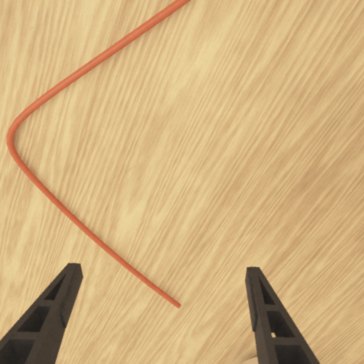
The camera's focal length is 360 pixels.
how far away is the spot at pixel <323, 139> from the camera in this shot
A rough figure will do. 244mm.
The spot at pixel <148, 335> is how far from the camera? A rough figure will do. 371mm.
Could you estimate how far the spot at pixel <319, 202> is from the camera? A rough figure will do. 271mm.
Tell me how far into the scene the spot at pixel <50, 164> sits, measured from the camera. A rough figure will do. 269mm.
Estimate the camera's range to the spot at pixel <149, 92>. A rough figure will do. 235mm.
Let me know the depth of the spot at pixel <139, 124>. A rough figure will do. 247mm.
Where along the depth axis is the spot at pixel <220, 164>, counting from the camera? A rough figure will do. 259mm.
